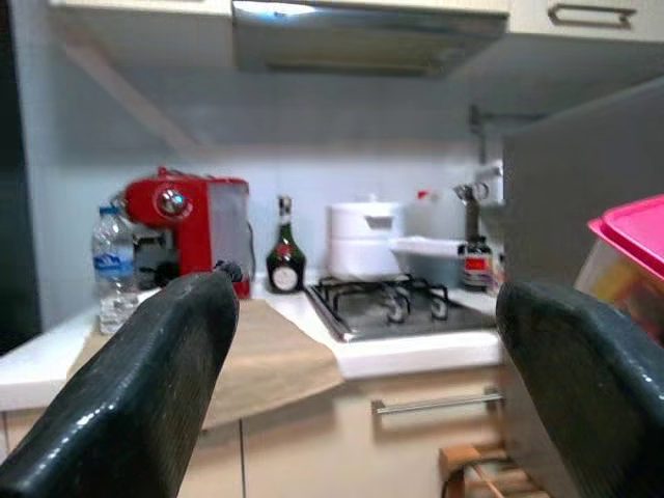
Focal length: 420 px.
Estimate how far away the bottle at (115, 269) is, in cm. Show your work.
Physical size ≈ 5.7 cm
Opposite edges: (95, 271), (133, 268)
Apparent size = sqrt((133 - 95)^2 + (271 - 268)^2) = 38 px
Distance from the camera = focal length * physical size / apparent size = 420 * 5.7 / 38 = 63.0 cm
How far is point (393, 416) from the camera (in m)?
0.62
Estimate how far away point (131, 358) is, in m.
0.06
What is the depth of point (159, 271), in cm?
100.4
